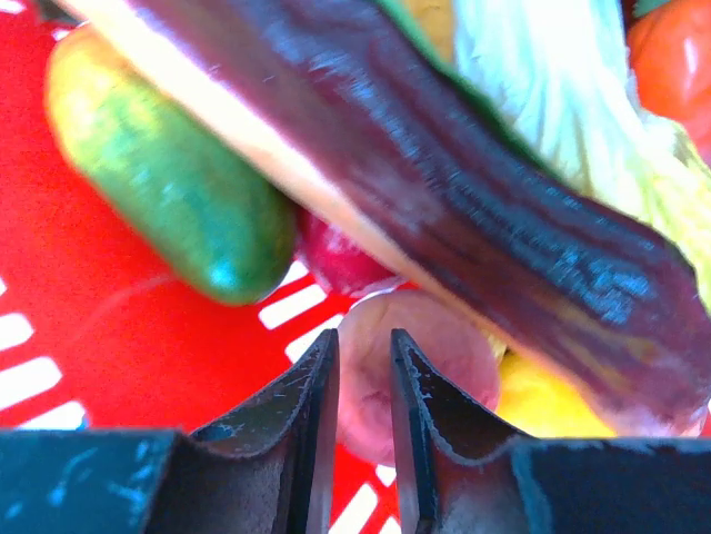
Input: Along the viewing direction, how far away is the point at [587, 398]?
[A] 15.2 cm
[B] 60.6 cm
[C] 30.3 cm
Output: A
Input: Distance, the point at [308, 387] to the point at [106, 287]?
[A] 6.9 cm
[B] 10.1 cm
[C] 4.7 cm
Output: B
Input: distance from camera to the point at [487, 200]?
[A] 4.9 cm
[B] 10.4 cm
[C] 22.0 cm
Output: B
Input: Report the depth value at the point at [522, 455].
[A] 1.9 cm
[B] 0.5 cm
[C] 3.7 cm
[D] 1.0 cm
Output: C
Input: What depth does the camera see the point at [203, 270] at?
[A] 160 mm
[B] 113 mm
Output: A
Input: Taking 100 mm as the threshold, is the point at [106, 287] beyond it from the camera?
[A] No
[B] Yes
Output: B
